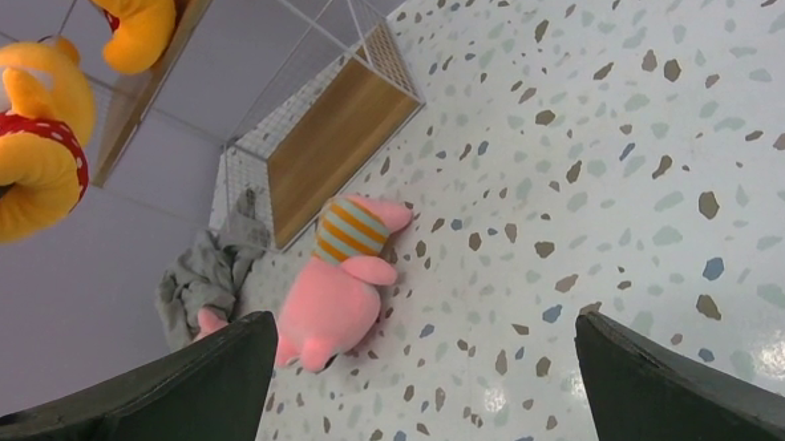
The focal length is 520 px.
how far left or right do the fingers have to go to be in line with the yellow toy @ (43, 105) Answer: left 29.6 centimetres
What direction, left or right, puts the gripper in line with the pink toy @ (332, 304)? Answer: left
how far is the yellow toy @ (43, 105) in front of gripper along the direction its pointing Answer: 26.4 centimetres
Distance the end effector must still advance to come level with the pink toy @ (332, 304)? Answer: 20.5 centimetres
